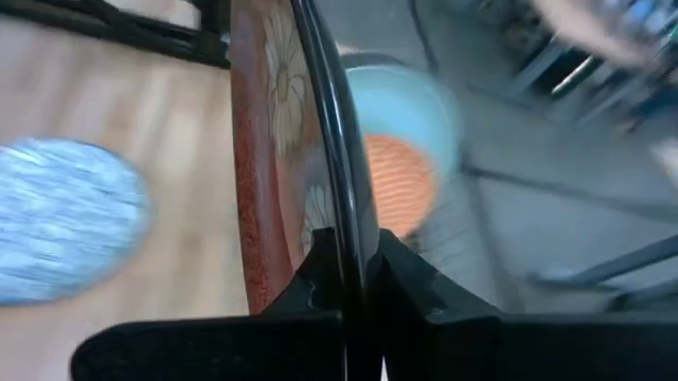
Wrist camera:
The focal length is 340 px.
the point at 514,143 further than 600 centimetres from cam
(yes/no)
No.
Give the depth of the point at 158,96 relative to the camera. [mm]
562 millimetres.
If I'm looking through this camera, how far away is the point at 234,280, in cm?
45.8 centimetres.
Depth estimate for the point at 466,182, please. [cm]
209.6 centimetres.
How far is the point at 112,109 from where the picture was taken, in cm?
51.7 centimetres.
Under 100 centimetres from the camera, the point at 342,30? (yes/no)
No.
